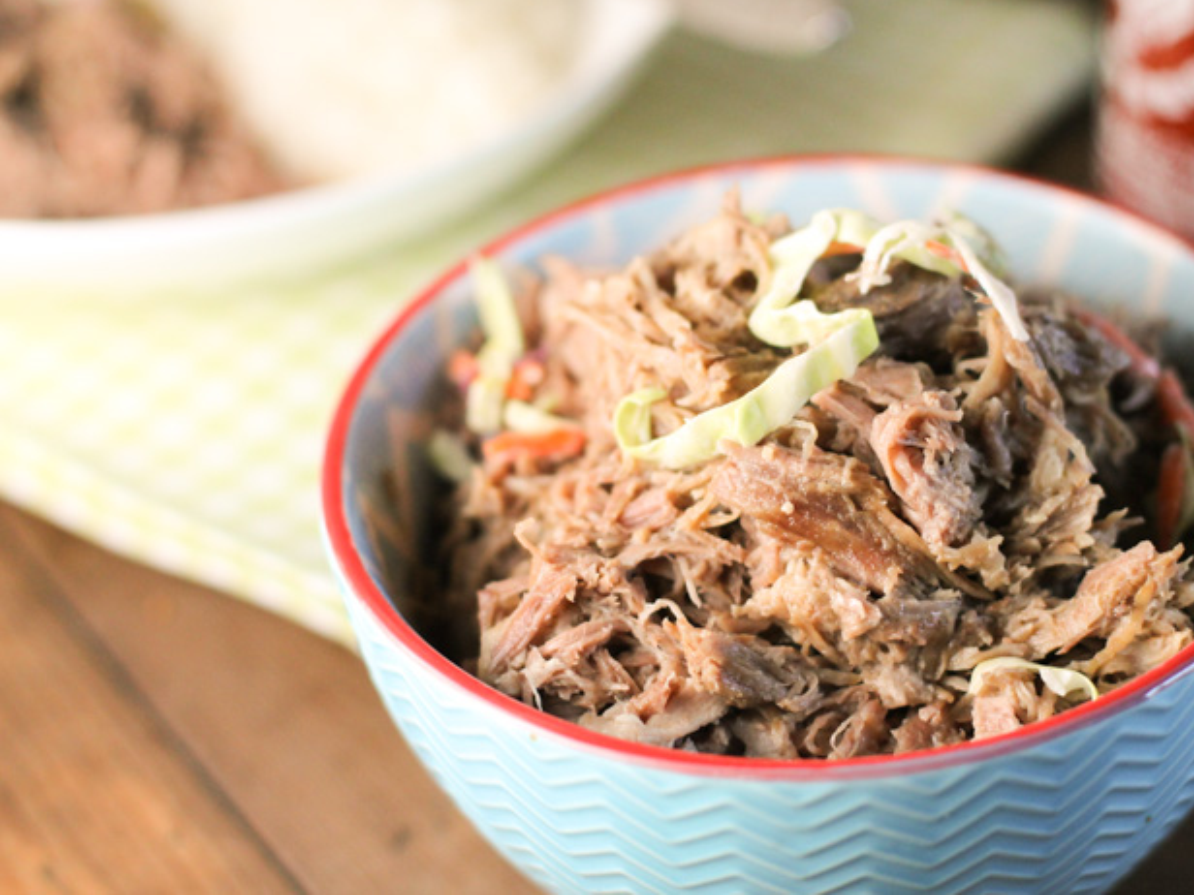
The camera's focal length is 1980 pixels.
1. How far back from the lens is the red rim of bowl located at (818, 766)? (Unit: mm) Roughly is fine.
234 mm
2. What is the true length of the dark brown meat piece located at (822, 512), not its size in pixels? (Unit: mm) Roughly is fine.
31 mm
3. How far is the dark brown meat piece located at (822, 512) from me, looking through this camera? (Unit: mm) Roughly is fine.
257 mm
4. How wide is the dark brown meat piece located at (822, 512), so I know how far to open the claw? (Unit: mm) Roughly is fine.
12 mm
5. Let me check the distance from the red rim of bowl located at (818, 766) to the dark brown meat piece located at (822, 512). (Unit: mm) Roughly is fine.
38 mm
